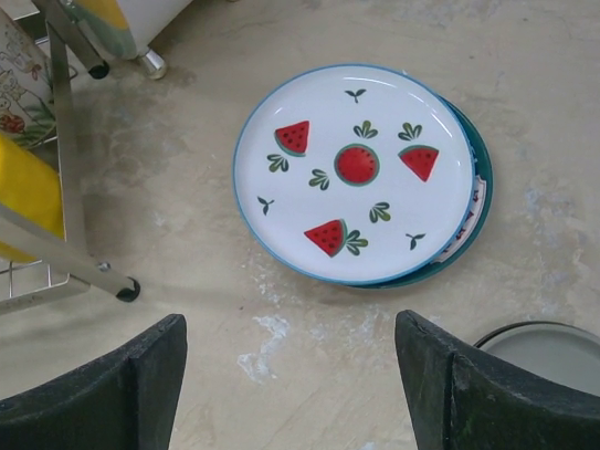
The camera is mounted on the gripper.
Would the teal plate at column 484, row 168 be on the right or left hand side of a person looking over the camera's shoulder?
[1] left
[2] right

2

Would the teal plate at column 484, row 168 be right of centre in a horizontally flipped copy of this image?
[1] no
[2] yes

1

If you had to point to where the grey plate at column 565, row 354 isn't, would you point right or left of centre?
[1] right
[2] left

2

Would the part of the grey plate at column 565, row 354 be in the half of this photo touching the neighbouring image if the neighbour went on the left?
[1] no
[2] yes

1

